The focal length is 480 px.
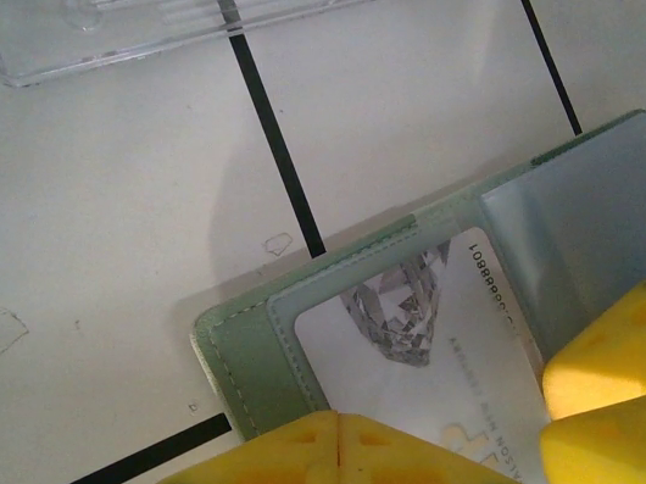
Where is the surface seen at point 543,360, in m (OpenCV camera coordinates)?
(0.054, 0.029, 0.116)

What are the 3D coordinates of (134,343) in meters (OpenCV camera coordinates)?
(-0.035, 0.019, 0.090)

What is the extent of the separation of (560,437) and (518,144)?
0.085m

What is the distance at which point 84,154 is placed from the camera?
0.308ft

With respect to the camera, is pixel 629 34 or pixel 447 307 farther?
pixel 629 34

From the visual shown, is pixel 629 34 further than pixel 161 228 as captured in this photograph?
Yes

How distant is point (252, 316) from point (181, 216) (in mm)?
25

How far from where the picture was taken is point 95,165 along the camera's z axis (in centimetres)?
9.4

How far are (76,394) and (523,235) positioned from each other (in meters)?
0.106

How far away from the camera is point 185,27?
0.107 m

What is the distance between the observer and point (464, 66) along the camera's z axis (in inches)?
5.48

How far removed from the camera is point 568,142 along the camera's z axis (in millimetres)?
140

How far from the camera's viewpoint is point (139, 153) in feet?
0.322

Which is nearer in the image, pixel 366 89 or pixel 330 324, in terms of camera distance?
pixel 330 324

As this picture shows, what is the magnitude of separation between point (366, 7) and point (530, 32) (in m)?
0.060

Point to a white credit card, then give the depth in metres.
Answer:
(427,346), 0.105 metres

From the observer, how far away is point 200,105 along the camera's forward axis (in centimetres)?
10.5

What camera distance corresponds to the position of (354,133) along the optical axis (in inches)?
4.70
